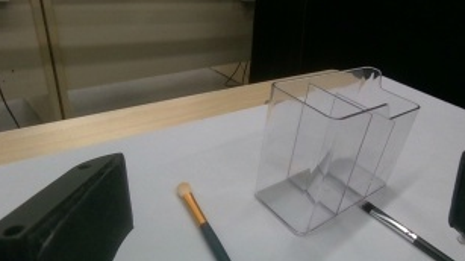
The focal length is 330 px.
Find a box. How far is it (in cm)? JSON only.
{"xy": [330, 146], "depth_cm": 21.2}
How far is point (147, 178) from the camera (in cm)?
28.2
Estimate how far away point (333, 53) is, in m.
1.18
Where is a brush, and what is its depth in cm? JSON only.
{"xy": [217, 252], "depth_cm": 22.0}
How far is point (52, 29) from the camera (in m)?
1.20
